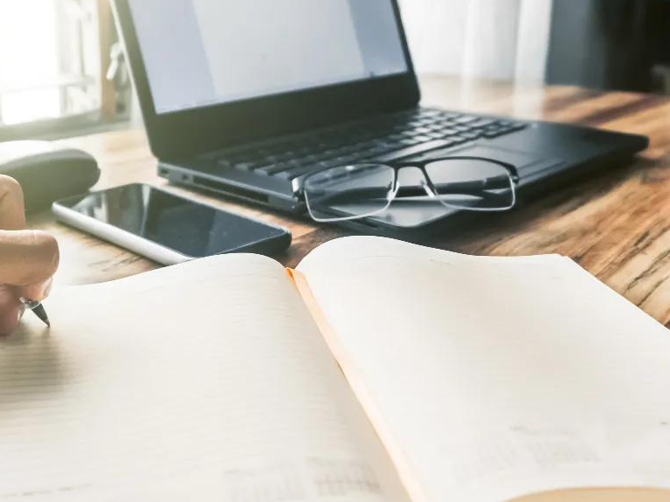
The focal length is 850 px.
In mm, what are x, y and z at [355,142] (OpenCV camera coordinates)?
(20, -110, 866)

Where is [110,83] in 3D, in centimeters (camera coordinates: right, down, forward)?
(-41, -31, 153)

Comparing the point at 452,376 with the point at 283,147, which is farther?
the point at 283,147

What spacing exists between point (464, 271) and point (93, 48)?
4.03 feet

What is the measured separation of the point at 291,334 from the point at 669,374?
19cm

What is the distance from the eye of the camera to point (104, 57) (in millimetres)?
1514

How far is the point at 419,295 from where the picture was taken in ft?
1.58

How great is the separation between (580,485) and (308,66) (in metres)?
0.71

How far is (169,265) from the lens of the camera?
1.84ft

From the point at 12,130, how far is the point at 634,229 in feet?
3.37

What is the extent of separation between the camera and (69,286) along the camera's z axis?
0.54m

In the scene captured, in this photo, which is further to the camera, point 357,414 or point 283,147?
point 283,147

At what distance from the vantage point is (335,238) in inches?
23.9

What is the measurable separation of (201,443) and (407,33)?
1.48m

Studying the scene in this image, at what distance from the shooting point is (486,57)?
5.43 feet

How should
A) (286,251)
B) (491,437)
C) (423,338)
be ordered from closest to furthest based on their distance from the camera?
(491,437) → (423,338) → (286,251)

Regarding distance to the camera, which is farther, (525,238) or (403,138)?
(403,138)

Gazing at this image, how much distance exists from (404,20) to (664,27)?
1.92 feet

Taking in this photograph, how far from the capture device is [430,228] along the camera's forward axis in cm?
65

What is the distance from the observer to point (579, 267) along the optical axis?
595 mm

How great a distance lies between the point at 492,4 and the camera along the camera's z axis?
5.35 feet

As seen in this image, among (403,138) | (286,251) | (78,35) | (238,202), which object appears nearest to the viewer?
(286,251)

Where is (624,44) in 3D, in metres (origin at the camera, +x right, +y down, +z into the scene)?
(0.57, -0.41, 1.74)
